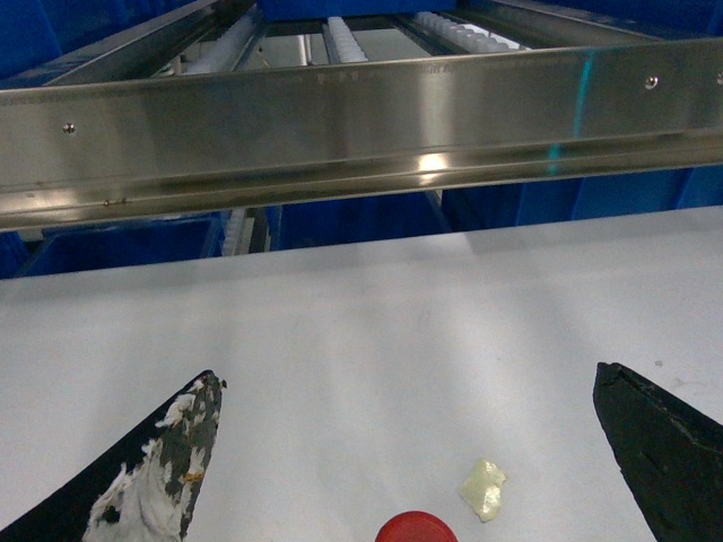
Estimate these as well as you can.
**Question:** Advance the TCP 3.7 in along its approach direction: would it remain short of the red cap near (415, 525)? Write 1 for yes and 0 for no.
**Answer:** 0

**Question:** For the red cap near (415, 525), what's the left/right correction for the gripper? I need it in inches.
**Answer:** right: 0.4 in

